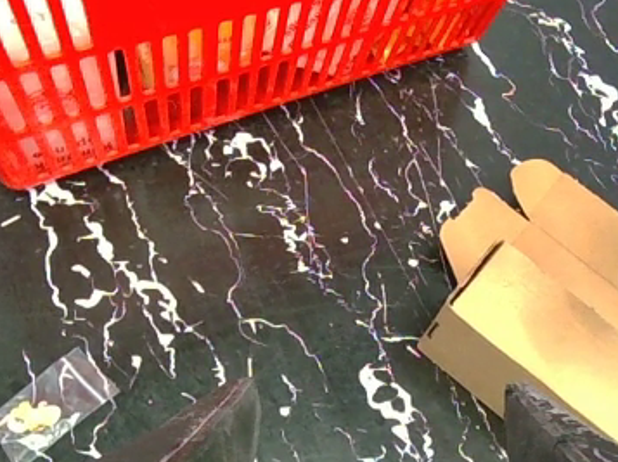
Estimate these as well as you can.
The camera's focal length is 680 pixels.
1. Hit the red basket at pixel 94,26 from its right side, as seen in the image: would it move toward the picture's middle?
No.
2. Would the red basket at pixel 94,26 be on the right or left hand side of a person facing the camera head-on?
Right.
